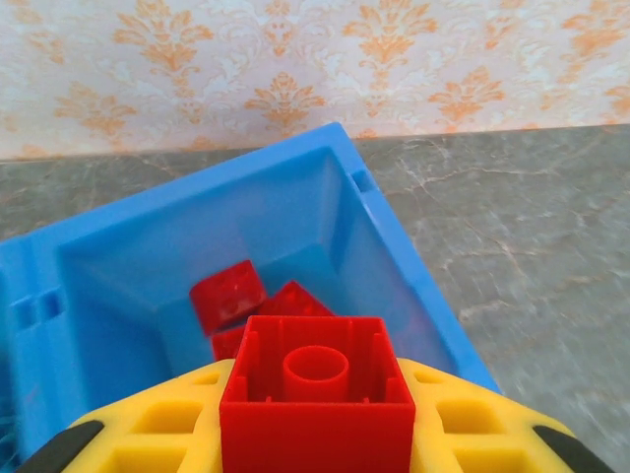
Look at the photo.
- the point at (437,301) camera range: 0.158 meters
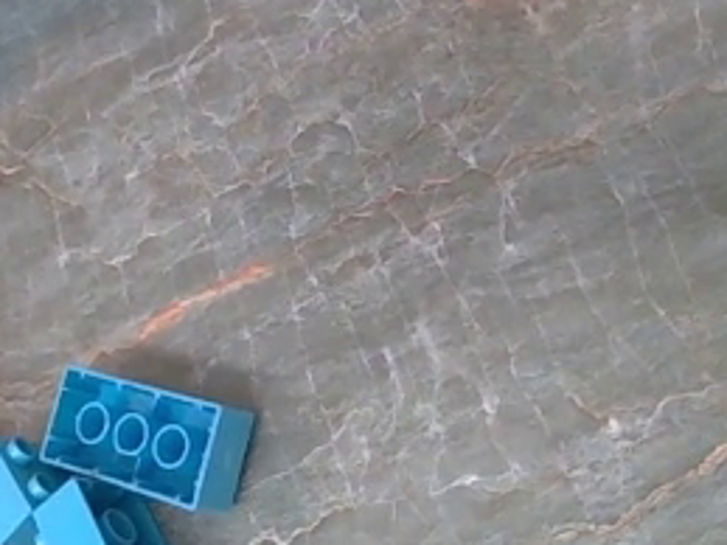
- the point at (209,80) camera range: 0.388 meters
